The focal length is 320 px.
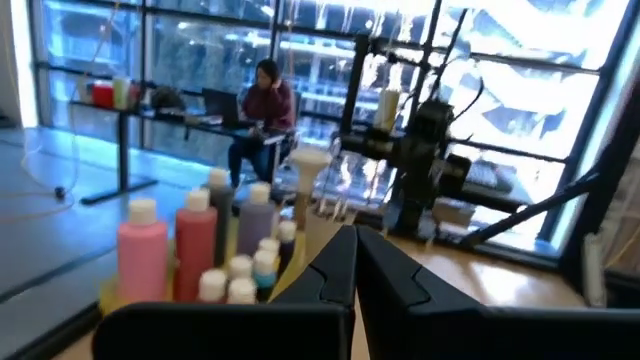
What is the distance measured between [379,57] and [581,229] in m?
1.048

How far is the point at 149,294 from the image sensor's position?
14.07 inches

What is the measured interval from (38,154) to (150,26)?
1806 mm

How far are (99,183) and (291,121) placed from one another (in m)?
1.912

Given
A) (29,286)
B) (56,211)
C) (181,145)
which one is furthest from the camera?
(181,145)

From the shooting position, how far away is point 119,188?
110.77 inches

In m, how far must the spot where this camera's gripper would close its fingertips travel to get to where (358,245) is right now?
0.021

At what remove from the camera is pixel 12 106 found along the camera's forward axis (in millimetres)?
3819

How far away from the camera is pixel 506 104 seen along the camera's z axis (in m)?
3.166

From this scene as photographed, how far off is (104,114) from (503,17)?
4.408m

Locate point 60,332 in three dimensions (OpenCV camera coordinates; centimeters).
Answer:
(-28.4, 16.1, 34.6)

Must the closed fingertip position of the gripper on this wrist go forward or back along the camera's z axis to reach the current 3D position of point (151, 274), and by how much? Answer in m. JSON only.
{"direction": "forward", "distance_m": 0.243}

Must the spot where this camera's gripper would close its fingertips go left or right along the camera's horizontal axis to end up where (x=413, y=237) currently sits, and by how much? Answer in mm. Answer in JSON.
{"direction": "right", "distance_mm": 207}

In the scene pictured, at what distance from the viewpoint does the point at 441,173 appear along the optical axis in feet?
1.810

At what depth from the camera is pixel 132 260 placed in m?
0.338

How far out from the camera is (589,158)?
9.693ft

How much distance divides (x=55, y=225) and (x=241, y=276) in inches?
96.58

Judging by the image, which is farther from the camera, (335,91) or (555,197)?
(335,91)

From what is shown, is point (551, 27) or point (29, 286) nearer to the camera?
point (29, 286)

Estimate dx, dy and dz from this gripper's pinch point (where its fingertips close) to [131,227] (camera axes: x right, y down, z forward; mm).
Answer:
(-212, 28, 229)

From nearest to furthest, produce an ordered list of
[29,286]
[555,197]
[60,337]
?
[60,337] → [555,197] → [29,286]

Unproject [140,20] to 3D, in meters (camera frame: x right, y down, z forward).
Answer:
(-2.030, -1.809, 3.560)

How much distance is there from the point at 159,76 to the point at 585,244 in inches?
162.26

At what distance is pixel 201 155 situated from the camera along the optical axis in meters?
3.769

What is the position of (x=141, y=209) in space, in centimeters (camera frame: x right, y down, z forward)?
(-19.1, 2.8, 33.8)

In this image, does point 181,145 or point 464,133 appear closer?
point 464,133

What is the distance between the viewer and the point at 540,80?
3048mm
